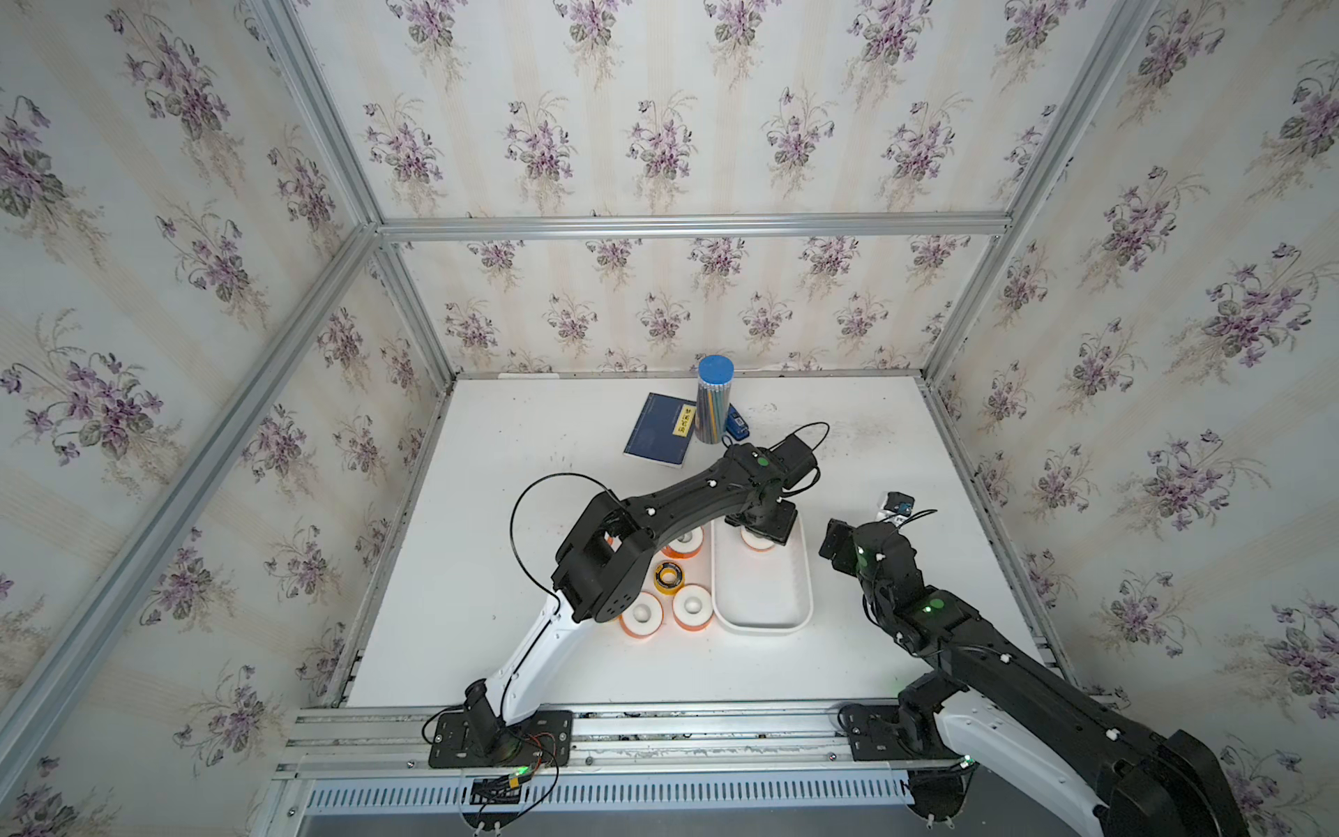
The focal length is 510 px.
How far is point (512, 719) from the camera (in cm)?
62.6
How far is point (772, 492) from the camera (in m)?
0.69
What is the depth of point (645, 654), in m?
0.83
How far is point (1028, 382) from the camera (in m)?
0.99
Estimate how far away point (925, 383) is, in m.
1.28
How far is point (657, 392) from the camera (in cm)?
119.9
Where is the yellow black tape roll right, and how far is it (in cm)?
(669, 578), 89.9 cm
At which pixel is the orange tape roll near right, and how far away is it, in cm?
(692, 602), 87.5 cm
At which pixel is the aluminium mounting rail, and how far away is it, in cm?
(743, 741), 75.5 cm
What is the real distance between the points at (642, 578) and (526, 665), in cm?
19.3
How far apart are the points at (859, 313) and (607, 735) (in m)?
0.97
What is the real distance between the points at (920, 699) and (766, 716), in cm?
23.4
